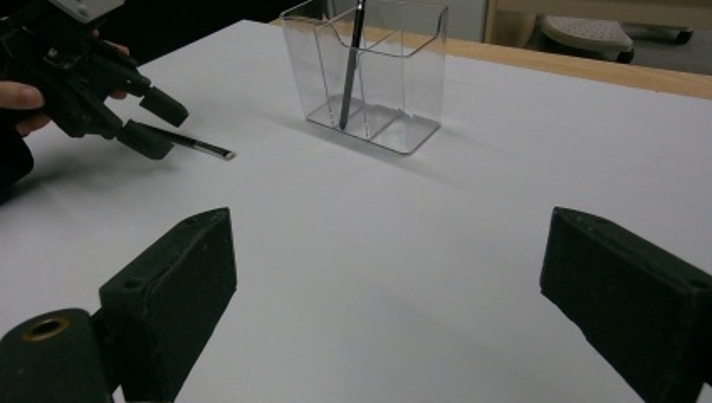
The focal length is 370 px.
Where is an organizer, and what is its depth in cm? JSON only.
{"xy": [397, 94], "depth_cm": 27.3}
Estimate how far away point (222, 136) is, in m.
0.37
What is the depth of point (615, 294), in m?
0.07
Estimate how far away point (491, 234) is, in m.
0.24
